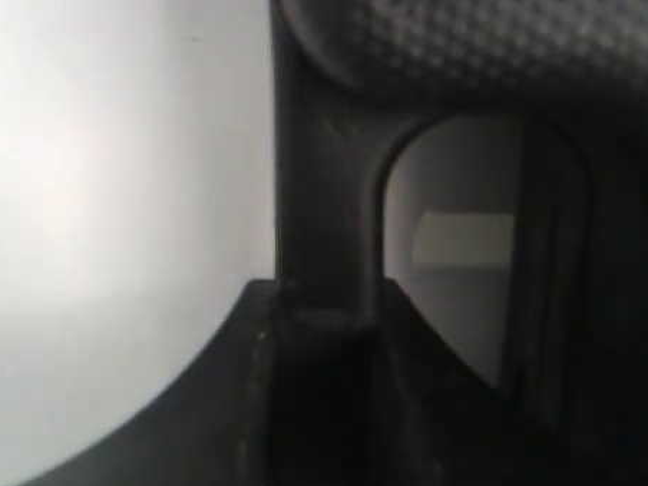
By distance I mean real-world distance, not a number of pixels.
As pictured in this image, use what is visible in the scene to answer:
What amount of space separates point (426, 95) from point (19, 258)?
0.292 feet

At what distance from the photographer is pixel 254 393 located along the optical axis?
8.3cm

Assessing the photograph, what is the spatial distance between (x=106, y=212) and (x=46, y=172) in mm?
13

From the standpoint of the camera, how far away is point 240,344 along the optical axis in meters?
0.09

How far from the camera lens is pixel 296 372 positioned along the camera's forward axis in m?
0.10

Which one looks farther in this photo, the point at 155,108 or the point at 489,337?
the point at 489,337

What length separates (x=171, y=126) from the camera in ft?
0.40

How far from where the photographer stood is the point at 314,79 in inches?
3.41

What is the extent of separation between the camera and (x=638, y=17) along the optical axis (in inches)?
2.78

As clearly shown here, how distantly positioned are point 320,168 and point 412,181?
44 mm

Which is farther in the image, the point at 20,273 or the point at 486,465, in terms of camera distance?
the point at 20,273

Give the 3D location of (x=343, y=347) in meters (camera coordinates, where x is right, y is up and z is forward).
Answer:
(0.003, -0.015, 0.103)

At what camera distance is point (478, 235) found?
0.14 metres

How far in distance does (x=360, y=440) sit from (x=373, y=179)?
0.04m

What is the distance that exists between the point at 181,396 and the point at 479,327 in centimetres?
7.7

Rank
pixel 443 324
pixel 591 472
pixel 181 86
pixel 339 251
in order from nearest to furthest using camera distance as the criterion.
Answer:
pixel 591 472 < pixel 339 251 < pixel 181 86 < pixel 443 324

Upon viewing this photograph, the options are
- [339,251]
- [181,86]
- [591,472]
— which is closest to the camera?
[591,472]

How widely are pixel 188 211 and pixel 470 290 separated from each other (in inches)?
2.23

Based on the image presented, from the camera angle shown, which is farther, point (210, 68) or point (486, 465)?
point (210, 68)

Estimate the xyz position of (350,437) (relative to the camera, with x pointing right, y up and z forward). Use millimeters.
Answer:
(4, -29, 109)

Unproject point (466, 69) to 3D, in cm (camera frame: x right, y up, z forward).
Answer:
(1.5, 1.8, 7.2)

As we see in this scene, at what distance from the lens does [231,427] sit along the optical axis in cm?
7.4

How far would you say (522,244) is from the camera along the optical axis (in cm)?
13.3
